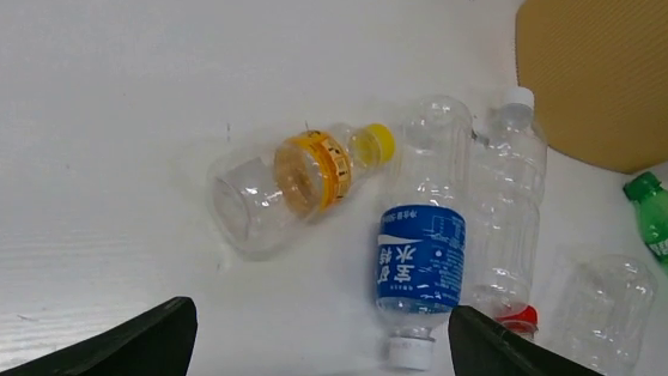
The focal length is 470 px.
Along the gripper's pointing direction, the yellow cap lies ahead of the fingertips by 218 mm.
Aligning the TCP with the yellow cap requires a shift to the right.
